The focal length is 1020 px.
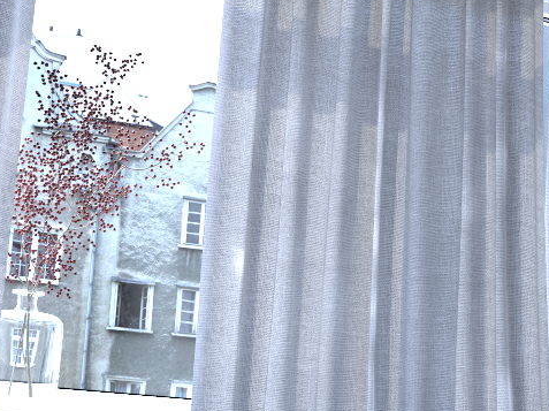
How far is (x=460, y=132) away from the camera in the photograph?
2.52 m

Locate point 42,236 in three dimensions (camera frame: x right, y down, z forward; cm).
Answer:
(-54, 7, 235)

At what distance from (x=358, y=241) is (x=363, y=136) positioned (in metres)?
0.25

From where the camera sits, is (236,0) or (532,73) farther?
(532,73)

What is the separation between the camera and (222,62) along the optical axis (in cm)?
242

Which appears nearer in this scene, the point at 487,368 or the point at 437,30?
the point at 487,368

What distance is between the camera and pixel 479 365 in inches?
94.6

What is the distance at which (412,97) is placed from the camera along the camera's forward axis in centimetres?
255

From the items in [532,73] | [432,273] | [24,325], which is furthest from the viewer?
[532,73]

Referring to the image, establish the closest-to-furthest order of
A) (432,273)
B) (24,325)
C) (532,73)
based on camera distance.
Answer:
(24,325), (432,273), (532,73)

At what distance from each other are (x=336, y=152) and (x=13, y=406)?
96 centimetres

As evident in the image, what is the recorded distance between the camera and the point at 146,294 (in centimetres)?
264

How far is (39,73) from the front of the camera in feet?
8.72

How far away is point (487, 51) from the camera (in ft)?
8.45

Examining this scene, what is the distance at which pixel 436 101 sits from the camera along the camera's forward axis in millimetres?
2539

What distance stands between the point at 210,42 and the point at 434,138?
70 cm

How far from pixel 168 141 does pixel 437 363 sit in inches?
36.5

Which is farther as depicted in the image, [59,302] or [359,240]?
[59,302]

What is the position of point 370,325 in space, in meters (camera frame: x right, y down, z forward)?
(0.23, 0.28, 2.40)

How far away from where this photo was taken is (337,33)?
248cm

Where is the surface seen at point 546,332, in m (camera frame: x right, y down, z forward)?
(0.67, 0.32, 2.54)

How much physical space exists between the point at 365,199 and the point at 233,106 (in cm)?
38

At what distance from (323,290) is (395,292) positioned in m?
0.17
